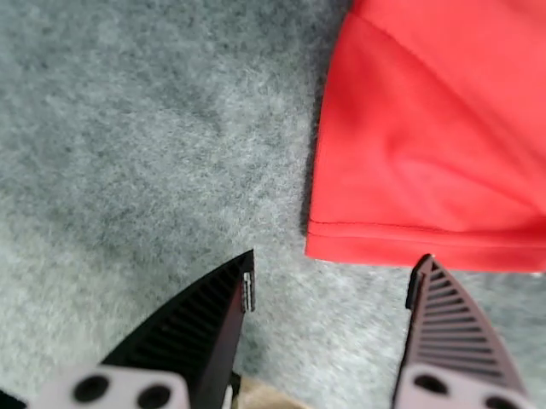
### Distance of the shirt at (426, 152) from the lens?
141 millimetres

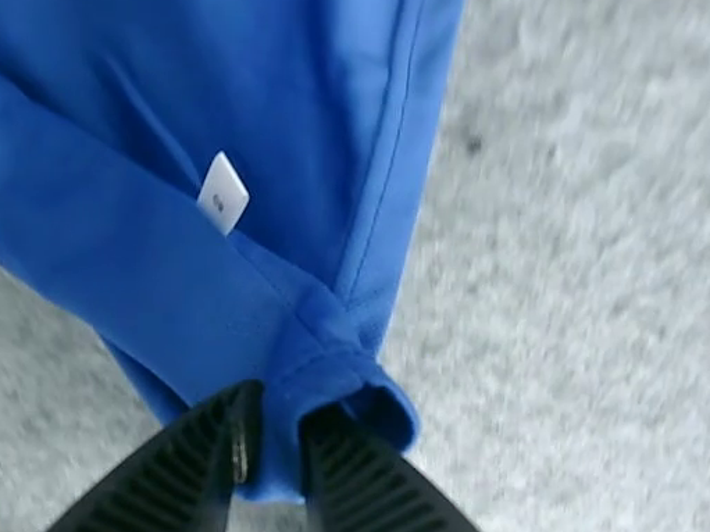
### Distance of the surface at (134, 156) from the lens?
195 millimetres

